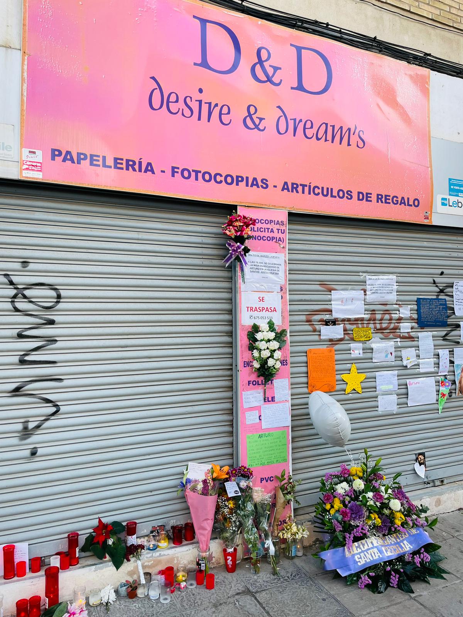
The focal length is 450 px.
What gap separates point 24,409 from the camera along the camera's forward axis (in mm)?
3598

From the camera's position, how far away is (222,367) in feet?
14.4

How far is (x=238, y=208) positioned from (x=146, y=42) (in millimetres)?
1654

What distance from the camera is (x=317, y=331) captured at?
4.91 m

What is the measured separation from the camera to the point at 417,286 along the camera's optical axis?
556 centimetres

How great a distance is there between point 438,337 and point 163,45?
4.60m

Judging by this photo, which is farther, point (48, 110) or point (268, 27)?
point (268, 27)

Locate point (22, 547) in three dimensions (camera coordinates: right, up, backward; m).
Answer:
(-1.63, -1.87, -3.48)

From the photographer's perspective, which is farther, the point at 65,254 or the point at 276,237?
the point at 276,237

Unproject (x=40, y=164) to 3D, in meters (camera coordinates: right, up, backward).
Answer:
(-1.51, 1.14, -3.53)

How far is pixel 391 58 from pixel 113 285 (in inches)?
168

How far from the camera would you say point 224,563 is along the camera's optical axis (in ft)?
13.6

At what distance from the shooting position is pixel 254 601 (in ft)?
11.9

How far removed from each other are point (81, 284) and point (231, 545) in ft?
8.81

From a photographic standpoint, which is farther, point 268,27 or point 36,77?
point 268,27

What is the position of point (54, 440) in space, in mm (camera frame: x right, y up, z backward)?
(-1455, -1086, -3676)

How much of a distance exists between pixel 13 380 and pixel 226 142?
286 centimetres

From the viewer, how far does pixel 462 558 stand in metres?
4.37

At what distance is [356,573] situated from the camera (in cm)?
385

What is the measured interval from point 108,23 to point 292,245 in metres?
2.63

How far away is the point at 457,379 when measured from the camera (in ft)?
19.1
